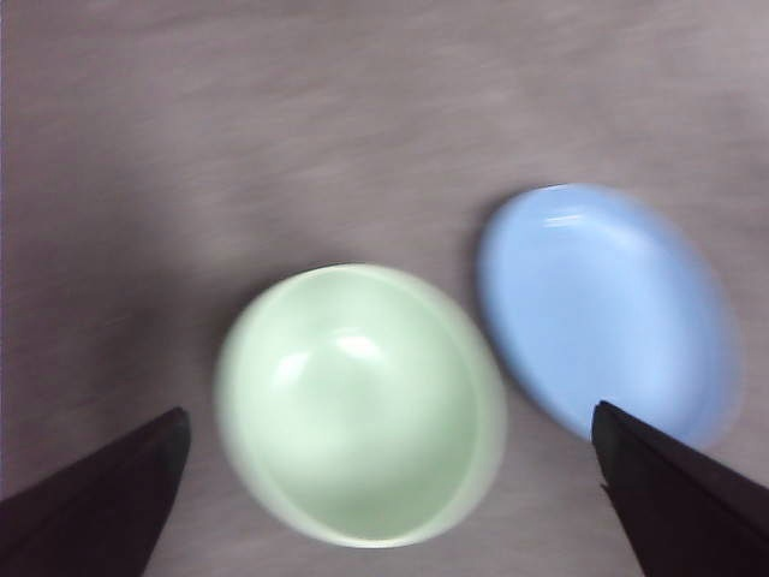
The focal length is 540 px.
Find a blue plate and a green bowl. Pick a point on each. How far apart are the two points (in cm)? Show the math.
Blue plate: at (604, 307), depth: about 40.2 cm
Green bowl: at (362, 411), depth: about 30.6 cm
Difference in the image plane: about 18.1 cm
Depth difference = 40.2 - 30.6 = 9.6 cm
Straight-line distance = sqrt(difference in the image plane^2 + depth difference^2) = sqrt(18.1^2 + 9.6^2) = 20.5 cm
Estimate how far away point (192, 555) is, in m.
0.263
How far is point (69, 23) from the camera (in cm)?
34.4
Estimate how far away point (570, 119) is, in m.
0.476
